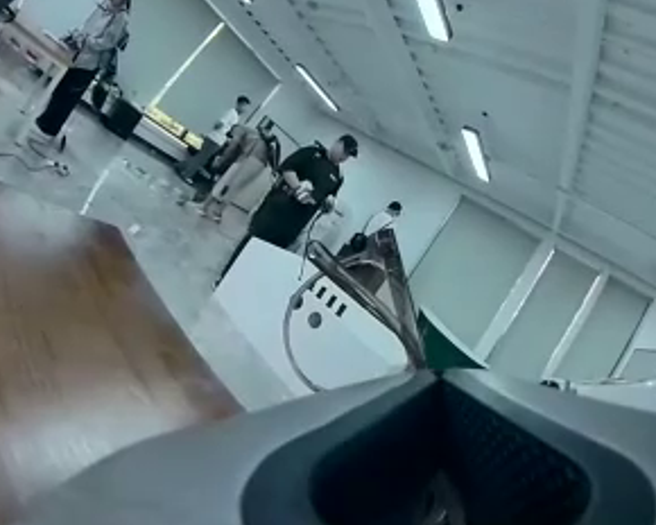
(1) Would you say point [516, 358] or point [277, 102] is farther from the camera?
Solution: When point [516, 358] and point [277, 102] are compared by camera distance, the farther is point [277, 102].
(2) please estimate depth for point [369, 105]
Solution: Measured from the camera, point [369, 105] is 4.40 meters away.
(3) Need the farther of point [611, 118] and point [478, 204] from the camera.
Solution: Out of point [611, 118] and point [478, 204], the one further from the camera is point [478, 204].
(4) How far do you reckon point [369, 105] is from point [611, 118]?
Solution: Taking depth into account, point [369, 105] and point [611, 118] are 3.20 meters apart.
